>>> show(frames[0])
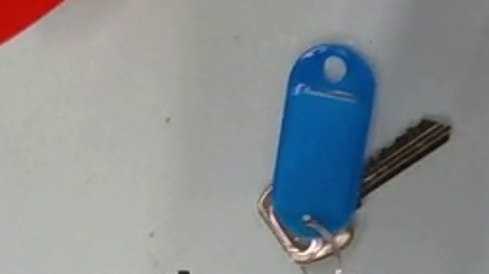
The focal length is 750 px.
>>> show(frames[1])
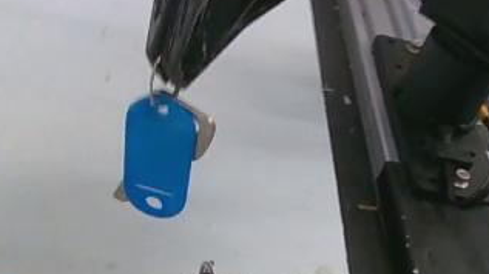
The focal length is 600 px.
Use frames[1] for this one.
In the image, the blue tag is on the left.
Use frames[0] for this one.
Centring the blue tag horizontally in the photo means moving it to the left.
